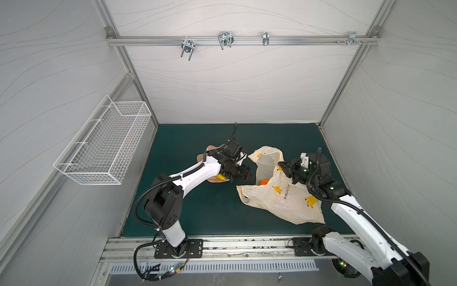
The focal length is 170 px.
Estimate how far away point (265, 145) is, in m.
0.868
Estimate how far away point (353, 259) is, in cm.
53.2
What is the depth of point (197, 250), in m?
0.745
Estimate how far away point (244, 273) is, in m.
0.701
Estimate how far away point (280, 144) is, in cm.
117.1
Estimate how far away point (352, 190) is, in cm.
98.1
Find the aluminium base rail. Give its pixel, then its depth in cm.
(117, 248), 76.6 cm
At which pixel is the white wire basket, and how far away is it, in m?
(103, 150), 0.702 m
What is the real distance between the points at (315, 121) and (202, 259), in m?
1.124
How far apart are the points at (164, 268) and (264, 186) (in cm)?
52.7
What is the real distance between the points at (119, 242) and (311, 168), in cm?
87.8
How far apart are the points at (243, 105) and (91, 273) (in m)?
1.103
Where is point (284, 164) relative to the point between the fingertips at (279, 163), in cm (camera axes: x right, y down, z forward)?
1.8, -0.2, -2.1
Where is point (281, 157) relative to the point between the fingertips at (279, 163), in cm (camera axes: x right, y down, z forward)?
1.2, -2.7, 0.3
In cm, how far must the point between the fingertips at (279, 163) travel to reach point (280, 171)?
4.9
